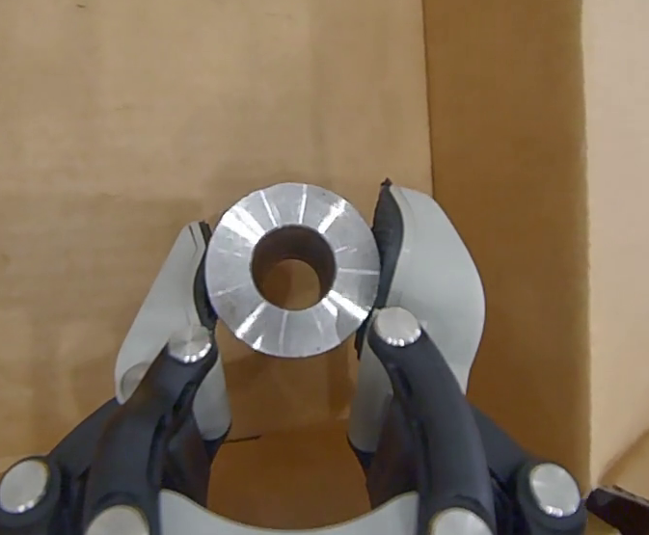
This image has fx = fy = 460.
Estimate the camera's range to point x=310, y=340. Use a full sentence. The camera is separated from point x=310, y=340 by 108 mm.
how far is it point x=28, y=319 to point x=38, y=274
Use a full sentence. Point x=28, y=319 and point x=38, y=274 are 15 mm apart.
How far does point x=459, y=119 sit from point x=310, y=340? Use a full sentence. The direct distance between point x=310, y=340 and point x=459, y=119 works out to 96 mm.
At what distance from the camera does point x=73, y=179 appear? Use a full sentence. Point x=73, y=179 sits 144 mm from the camera.
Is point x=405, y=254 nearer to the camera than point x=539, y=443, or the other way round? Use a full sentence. Of point x=539, y=443 and point x=405, y=254, the shallower in depth is point x=405, y=254.
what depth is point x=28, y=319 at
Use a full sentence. Looking through the camera, point x=28, y=319 is about 146 mm away.
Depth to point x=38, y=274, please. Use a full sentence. Point x=38, y=274 appears at a camera distance of 145 mm.
